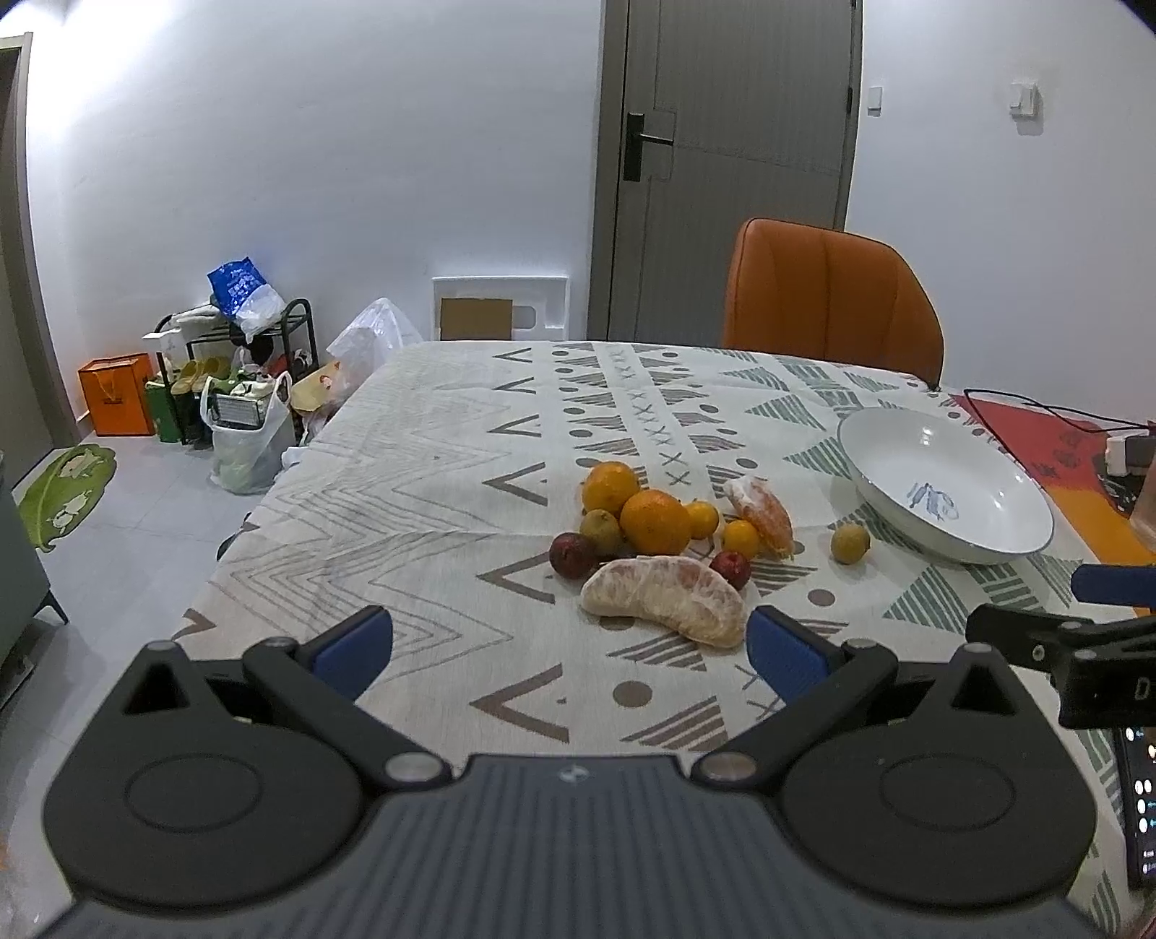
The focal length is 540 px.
Question: The red fruit at (571, 552): how wide?
Answer: 26 mm

Question: i need the depth for the bowl
Answer: 383 mm

Question: The peeled segment at (680, 594) from the bowl at (949, 490), distance?
Answer: 296 mm

